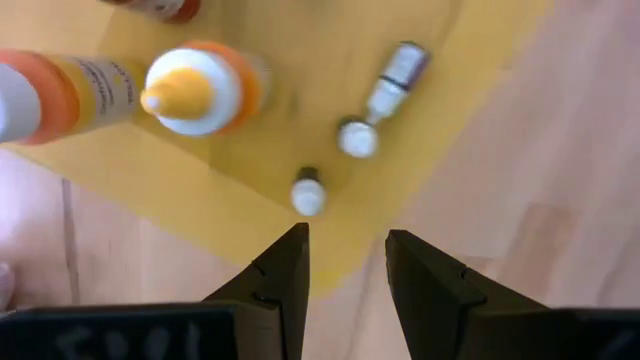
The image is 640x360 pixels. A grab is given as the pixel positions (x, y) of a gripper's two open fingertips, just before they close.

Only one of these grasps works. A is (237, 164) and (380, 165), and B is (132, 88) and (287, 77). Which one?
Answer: B

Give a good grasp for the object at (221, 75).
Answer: [[150, 160], [281, 14]]

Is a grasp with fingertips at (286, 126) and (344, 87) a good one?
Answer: No

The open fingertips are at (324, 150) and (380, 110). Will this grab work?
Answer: Yes

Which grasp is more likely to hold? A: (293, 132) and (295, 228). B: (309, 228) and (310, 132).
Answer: B

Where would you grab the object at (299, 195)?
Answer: [[276, 182], [341, 183]]

